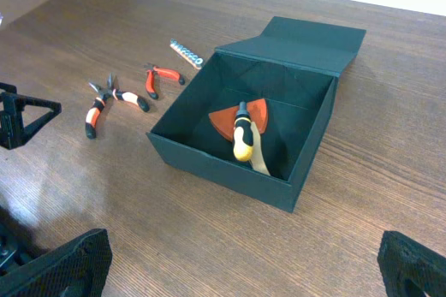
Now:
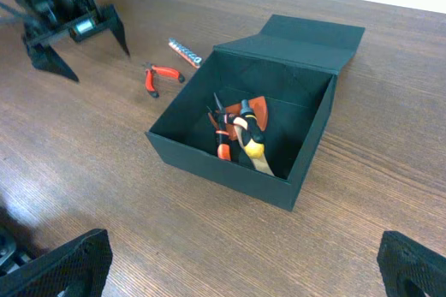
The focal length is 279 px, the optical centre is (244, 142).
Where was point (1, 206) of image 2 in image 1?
[2, 206]
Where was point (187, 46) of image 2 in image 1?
[189, 47]
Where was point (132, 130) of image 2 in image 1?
[133, 131]
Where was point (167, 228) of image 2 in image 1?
[168, 228]
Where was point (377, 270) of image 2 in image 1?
[378, 272]
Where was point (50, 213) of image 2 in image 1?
[51, 213]
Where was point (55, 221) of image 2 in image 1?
[56, 221]
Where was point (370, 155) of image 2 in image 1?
[370, 157]
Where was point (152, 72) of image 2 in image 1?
[154, 73]
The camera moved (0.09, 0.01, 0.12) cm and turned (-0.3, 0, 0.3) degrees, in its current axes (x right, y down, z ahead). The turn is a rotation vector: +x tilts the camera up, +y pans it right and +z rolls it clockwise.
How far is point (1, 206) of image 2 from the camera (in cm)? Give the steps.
Same point in image 1: (2, 206)
Lens distortion: small
With the camera's turn undone = (2, 206) rotated by (0.3, 0, -0.3) degrees = (3, 206)
Parallax in x = 3 − 1 = 2 px, too small to triangulate
Depth ≈ 41.9 cm
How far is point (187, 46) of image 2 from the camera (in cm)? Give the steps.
Same point in image 1: (189, 47)
Lens distortion: small
With the camera's turn undone = (189, 47) rotated by (0.3, 0, -0.3) degrees = (188, 46)
Parallax in x = 188 − 187 = 1 px, too small to triangulate
Depth ≈ 59.9 cm
